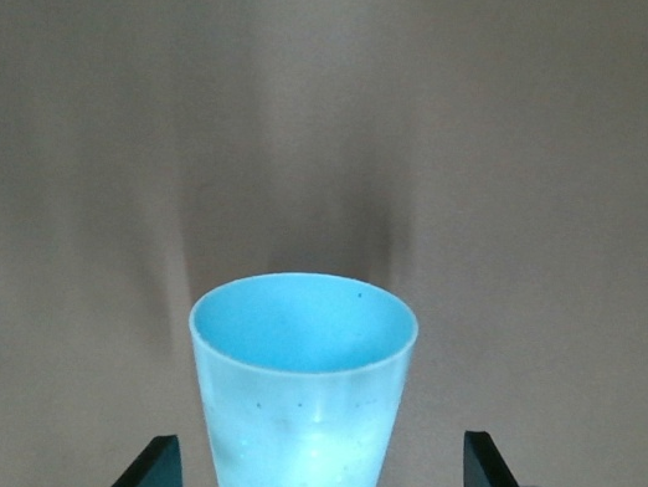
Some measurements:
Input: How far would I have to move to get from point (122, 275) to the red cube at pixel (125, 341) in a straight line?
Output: This photo doesn't show any red cube.
